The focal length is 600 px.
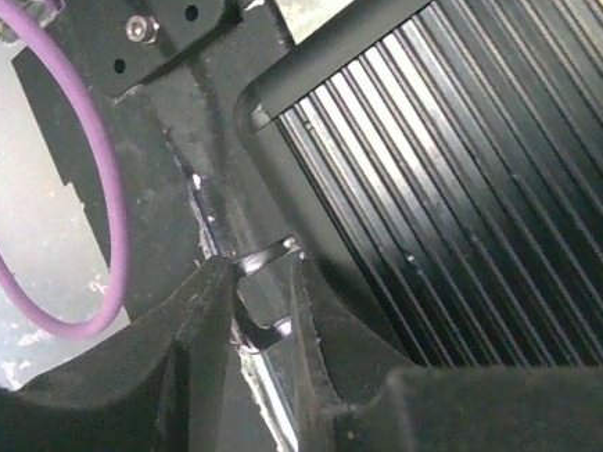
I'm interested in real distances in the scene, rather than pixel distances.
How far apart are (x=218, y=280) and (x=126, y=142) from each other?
0.466 feet

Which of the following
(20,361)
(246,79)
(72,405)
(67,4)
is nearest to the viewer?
(72,405)

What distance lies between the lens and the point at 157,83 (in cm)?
24.0

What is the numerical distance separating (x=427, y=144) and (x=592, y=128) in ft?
0.11

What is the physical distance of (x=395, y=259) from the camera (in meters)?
0.14

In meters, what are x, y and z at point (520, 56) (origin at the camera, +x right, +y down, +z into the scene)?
(0.046, -0.036, 0.127)

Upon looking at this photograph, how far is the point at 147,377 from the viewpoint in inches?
2.97

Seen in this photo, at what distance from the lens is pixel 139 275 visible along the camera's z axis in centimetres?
25.5

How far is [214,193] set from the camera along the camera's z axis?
23.7 cm

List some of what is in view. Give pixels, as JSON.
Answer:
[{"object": "small silver latch", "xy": [269, 255]}]

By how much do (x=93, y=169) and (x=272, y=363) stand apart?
11.4cm

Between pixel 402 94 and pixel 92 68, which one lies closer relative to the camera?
pixel 402 94

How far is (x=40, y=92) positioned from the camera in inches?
10.50

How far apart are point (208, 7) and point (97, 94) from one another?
68mm

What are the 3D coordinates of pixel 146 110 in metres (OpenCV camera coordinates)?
(-0.064, -0.048, 0.243)

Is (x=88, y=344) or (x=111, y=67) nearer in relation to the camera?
(x=111, y=67)

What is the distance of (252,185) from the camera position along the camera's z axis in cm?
23.0

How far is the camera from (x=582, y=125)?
0.405 ft
